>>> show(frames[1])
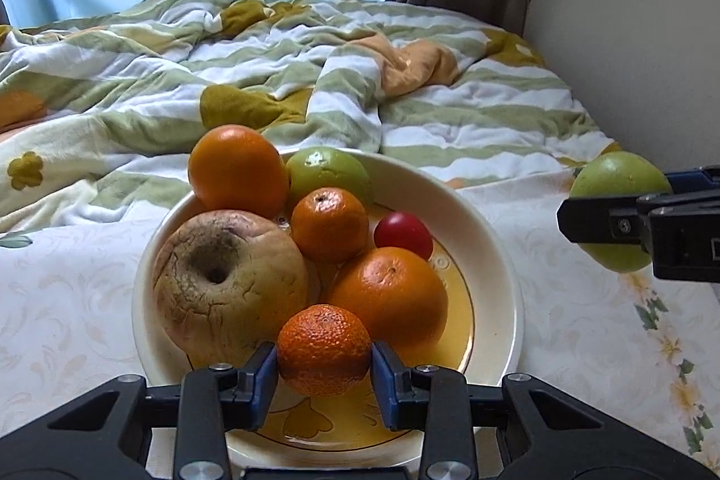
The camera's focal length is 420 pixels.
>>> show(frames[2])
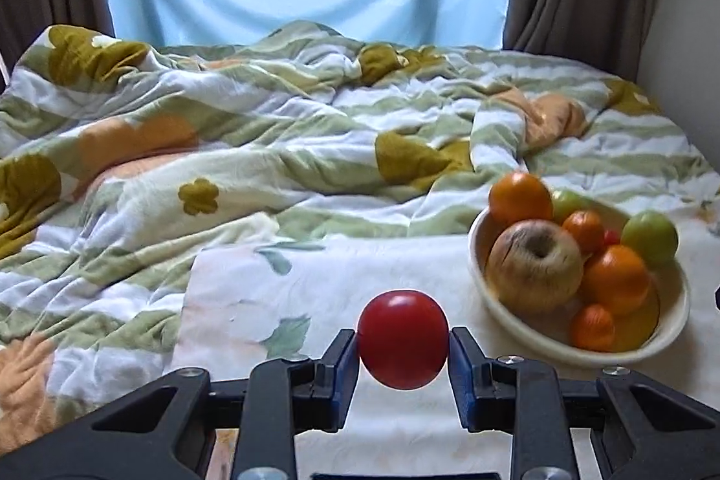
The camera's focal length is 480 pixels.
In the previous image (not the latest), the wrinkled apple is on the left.
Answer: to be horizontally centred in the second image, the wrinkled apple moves left.
